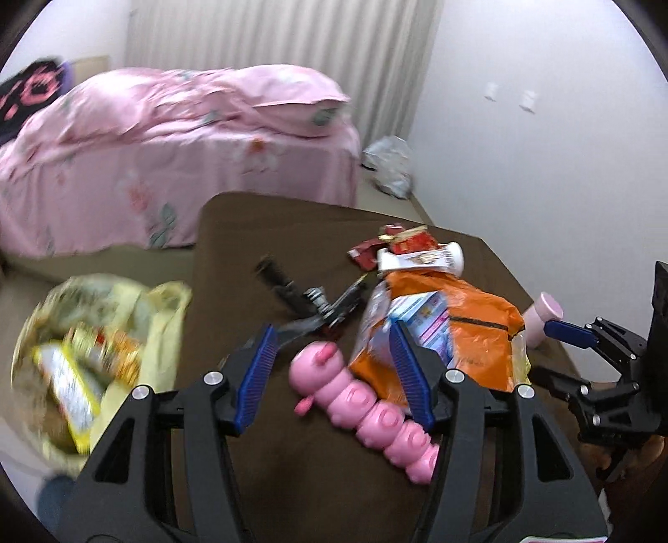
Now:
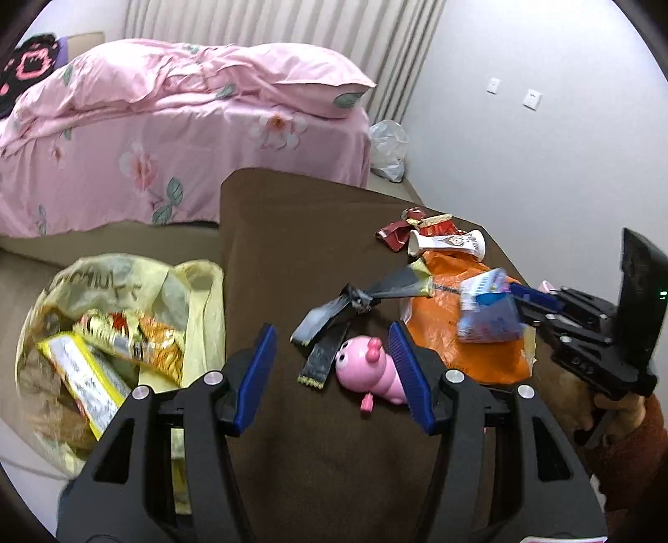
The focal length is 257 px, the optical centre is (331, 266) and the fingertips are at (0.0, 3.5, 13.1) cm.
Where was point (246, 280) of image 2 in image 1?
[210, 301]
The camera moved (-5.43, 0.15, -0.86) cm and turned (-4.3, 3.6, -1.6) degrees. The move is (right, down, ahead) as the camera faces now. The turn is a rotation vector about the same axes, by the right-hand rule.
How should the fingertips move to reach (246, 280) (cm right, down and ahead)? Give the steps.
Same point in image 1: (210, 301)
Lens distortion: too large to triangulate
Depth by eye ≈ 20.6 cm
Right of the camera ≈ -7.0 cm
Down from the camera ≈ 1.1 cm
From the fingertips = (right, down, depth) - fingertips = (-7.0, 1.1, 20.6) - (0.0, 3.5, 13.1) = (-7.0, -2.4, 7.5) cm
Between the fingers? no
